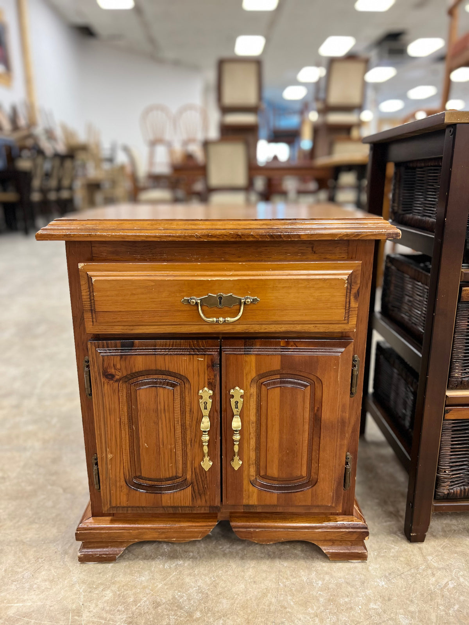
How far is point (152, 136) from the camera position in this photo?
9516mm

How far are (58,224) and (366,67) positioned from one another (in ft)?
19.6

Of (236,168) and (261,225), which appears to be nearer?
(261,225)

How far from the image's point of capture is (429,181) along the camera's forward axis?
0.95 meters

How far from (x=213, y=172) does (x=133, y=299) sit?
384 centimetres

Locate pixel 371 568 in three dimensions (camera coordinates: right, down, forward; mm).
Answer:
(271, 507, 882)

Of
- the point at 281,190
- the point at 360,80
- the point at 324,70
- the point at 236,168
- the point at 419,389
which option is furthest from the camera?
the point at 324,70

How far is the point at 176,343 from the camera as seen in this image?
2.67 feet

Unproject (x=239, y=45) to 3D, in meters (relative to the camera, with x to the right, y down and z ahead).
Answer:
(0.10, -5.17, 8.64)

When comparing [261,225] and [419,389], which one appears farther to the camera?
[419,389]

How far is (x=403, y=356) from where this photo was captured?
102 centimetres

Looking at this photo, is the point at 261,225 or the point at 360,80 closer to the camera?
the point at 261,225

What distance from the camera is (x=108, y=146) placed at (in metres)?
10.6

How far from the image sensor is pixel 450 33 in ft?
9.21

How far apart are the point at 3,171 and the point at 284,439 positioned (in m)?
5.61

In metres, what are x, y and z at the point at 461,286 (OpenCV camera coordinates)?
(0.42, -0.05, 0.83)

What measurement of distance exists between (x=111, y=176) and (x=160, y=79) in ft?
12.8

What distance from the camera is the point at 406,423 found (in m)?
1.09

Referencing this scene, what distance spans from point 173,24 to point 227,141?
17.2 feet

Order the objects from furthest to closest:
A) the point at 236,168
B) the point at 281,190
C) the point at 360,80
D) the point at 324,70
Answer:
the point at 324,70 > the point at 281,190 > the point at 360,80 > the point at 236,168

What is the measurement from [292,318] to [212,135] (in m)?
12.9

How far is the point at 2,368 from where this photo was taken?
1870 millimetres

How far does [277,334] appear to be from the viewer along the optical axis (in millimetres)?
818
